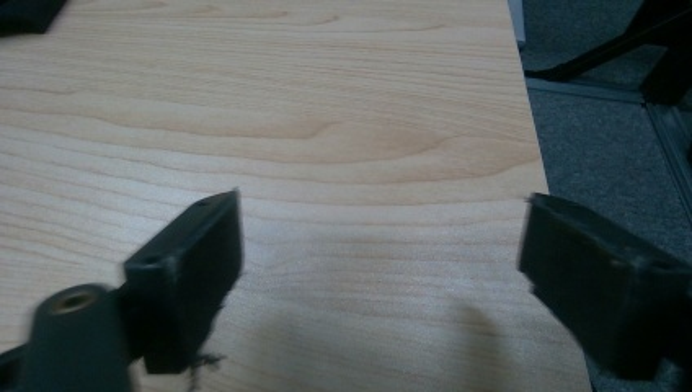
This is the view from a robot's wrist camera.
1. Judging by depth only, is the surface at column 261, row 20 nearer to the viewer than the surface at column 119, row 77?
no
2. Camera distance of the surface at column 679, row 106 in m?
1.160
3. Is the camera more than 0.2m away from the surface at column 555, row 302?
no
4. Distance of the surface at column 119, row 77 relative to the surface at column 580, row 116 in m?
1.313
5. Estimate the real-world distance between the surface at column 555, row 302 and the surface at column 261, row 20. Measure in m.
0.220
